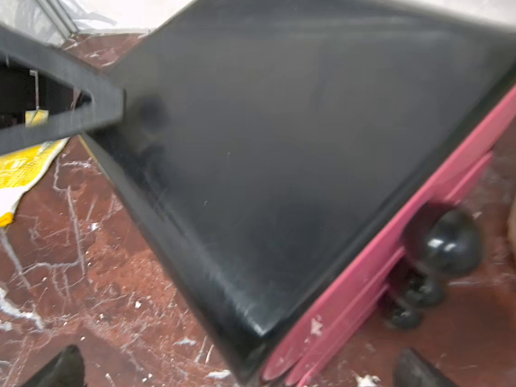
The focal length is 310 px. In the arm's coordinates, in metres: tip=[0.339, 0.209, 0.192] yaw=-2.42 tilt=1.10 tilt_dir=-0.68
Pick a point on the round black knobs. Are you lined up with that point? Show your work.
Round black knobs: at (444, 239)
Where the gripper would land if lowered straight down: (248, 365)
Error right in the picture ≈ 0.076 m
Error up in the picture ≈ 0.041 m
Picture right, in the arm's axes = (cos(yaw), sin(yaw)) = (cos(-2.42), sin(-2.42)) = (-0.751, -0.661)
Picture up, in the arm's axes = (-sin(yaw), cos(yaw)) = (0.661, -0.751)
Move = error right * picture right + error up * picture up = 0.076 * (-0.751, -0.661) + 0.041 * (0.661, -0.751) = (-0.030, -0.081) m
Goal = tip + move = (0.339, 0.209) + (-0.030, -0.081) = (0.309, 0.128) m
Distance to move = sqrt((-0.030)^2 + (-0.081)^2) = 0.086 m
Lined up (within 0.02 m)? 0.086 >= 0.02, so no
